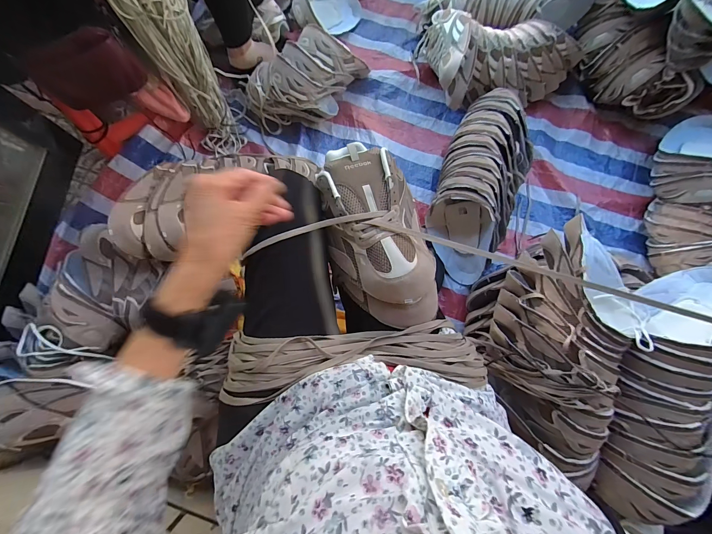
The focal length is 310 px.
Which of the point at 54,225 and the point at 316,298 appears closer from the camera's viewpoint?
the point at 316,298

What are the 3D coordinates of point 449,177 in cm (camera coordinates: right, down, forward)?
(25.1, -24.0, 82.1)

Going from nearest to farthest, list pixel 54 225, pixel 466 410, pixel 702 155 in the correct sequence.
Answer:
pixel 466 410 < pixel 54 225 < pixel 702 155

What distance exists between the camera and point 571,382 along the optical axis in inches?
21.55

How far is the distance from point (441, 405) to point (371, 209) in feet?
0.83

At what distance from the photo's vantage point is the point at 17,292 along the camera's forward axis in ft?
2.31

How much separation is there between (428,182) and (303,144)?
406mm

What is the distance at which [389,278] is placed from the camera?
382 mm

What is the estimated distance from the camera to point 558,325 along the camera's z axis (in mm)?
578

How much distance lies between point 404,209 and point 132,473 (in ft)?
1.32

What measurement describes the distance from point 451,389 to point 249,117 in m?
0.97

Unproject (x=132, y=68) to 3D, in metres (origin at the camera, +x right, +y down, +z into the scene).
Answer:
(-0.498, -0.442, 0.678)

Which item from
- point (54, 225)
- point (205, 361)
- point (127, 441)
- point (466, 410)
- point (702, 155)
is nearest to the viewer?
point (127, 441)

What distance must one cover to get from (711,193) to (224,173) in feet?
3.82

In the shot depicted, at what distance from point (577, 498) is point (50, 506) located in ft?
1.28

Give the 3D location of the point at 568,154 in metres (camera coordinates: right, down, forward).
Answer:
(0.701, -0.370, 1.009)

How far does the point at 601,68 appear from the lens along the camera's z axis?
3.149 ft

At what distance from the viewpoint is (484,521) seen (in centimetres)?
19.6

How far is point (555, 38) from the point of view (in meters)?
0.90

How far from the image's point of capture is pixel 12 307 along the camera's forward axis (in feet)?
2.29

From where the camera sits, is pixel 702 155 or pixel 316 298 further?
pixel 702 155

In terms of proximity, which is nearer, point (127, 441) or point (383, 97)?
point (127, 441)

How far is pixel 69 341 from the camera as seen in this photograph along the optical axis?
0.61 metres
